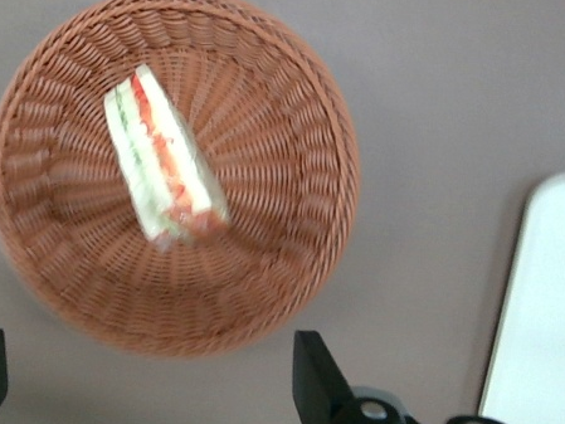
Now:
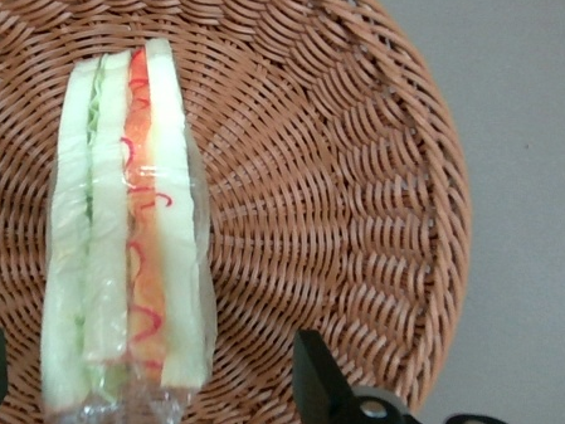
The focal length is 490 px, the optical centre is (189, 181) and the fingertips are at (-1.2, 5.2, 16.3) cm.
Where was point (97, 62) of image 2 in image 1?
[114, 90]
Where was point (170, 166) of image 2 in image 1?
[166, 124]
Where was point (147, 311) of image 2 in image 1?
[176, 187]
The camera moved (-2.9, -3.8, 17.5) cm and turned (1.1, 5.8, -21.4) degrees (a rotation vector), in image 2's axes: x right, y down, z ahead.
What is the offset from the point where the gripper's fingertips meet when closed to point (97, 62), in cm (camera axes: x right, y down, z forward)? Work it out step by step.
Match in image 1: (114, 90)
Lens distortion: small
Corrected for the turn = (114, 90) rotated by (-1.1, -5.8, 21.4) degrees = (101, 67)
Shift in y = 67 - 62 = 5 px, too small to triangulate
Estimated depth: about 19.3 cm
Right of the camera = (x - centre x) * depth / focal length = (97 - 189) * 19.3 / 490 = -3.6 cm
Down from the camera = (y - centre y) * depth / focal length = (62 - 181) * 19.3 / 490 = -4.7 cm
From the fingertips = (right, down, depth) - fingertips = (-3.6, -4.7, 19.3) - (-1.2, 5.2, 16.3) = (-2.4, -9.9, 3.0) cm
Is that point where the fingertips would close? no
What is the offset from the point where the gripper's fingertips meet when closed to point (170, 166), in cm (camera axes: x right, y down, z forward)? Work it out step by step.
Match in image 1: (166, 124)
Lens distortion: small
Corrected for the turn = (166, 124) rotated by (-1.1, -5.8, 21.4) degrees = (138, 119)
Shift in y = 119 - 166 = -47 px
Pixels from centre = 119 - 181 = -62 px
Depth = (focal length * move down - pixels from centre * move ahead) / shift = (490 * (-3.8) - (-62) * 17.5) / (-47) = (-1862 - (-1085)) / (-47) = -777 / (-47) = 16.5 cm
Right of the camera = (x - centre x) * depth / focal length = (170 - 189) * 16.5 / 490 = -0.6 cm
Down from the camera = (y - centre y) * depth / focal length = (166 - 181) * 16.5 / 490 = -0.5 cm
From the fingertips = (right, down, depth) - fingertips = (-0.6, -0.5, 16.5) - (-1.2, 5.2, 16.3) = (0.6, -5.7, 0.2) cm
Is that point where the fingertips would close? no
